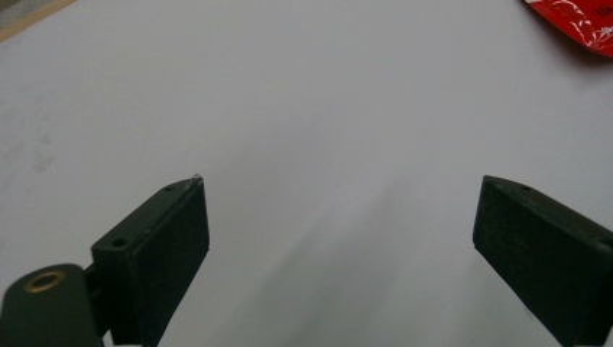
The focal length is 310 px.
### How far from the white table @ (289, 109) is pixel (146, 18)?
Roughly 183 millimetres

### Is the white table @ (289, 109) located more distant from the camera compared to pixel (146, 18)?
No

### Could you work out the distance between pixel (464, 68) and pixel (337, 70)?
Roughly 76 millimetres

### Roughly how much farther back than pixel (408, 152) is pixel (337, 70)?
Roughly 41 millimetres

